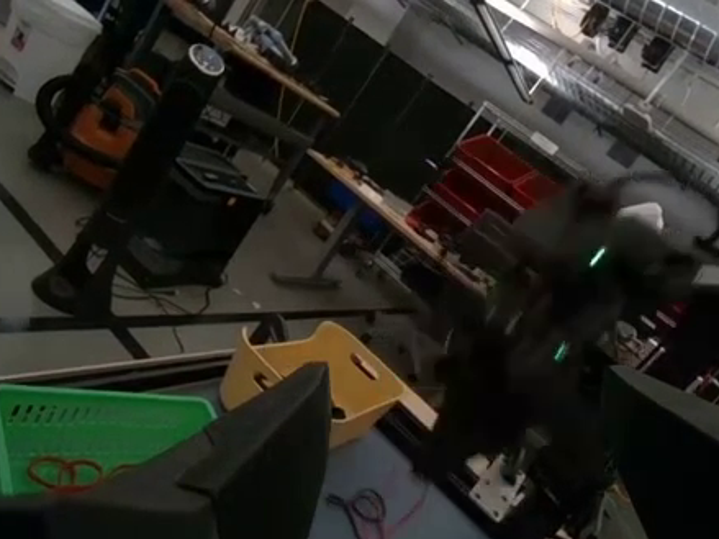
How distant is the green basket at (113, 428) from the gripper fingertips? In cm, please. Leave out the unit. 38.0
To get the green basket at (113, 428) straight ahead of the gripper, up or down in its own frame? down
